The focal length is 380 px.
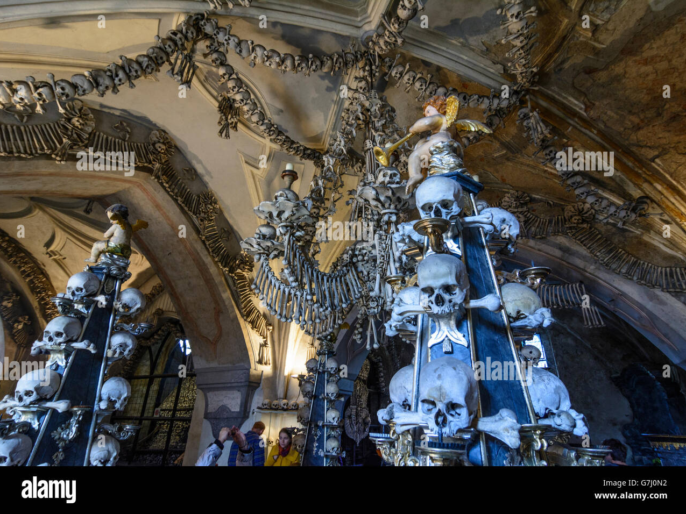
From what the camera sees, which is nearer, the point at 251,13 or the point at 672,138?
the point at 251,13

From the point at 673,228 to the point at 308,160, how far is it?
4.42 m

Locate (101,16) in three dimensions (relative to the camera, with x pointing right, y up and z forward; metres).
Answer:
(-1.83, 1.82, 2.88)

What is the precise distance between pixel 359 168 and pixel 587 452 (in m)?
3.22

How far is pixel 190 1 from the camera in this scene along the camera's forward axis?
9.46 feet

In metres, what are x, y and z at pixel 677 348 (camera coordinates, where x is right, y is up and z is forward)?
(4.68, -1.28, 5.28)

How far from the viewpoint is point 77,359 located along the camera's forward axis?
1.83m

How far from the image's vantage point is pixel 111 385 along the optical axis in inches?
72.9

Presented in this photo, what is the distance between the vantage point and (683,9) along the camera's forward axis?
128 inches

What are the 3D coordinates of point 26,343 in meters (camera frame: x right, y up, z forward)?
(-5.49, -1.51, 6.58)

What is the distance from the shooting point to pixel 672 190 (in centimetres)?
424

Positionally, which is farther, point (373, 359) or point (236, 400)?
point (373, 359)

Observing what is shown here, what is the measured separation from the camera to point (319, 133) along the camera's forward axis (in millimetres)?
4810

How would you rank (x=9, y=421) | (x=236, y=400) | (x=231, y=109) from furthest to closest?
1. (x=236, y=400)
2. (x=231, y=109)
3. (x=9, y=421)

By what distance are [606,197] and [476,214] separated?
3.78m

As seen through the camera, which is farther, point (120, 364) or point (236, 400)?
point (120, 364)

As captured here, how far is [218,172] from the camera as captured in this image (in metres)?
5.12

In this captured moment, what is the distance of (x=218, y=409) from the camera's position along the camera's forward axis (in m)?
5.23

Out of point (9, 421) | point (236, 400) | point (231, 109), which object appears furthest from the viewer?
point (236, 400)

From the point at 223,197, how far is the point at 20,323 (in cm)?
452

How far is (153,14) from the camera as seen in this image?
310cm

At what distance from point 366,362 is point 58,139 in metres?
7.14

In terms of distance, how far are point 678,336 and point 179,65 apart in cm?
676
